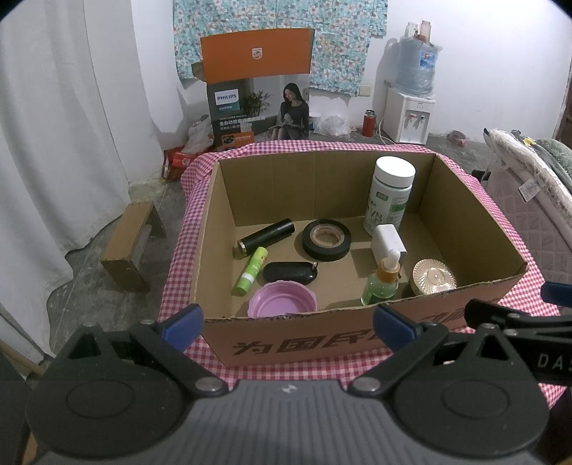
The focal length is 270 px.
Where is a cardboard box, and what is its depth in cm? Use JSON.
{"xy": [253, 192], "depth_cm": 36.0}
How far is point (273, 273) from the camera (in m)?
0.322
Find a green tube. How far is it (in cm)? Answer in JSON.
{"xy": [259, 255], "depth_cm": 33.6}
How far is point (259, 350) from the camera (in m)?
0.218
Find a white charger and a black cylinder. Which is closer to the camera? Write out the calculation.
White charger: pixel (386, 239), depth: about 31.3 cm
Black cylinder: pixel (281, 230), depth: about 36.5 cm
Depths: 31.3 < 36.5
Closer: white charger
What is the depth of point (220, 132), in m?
1.121
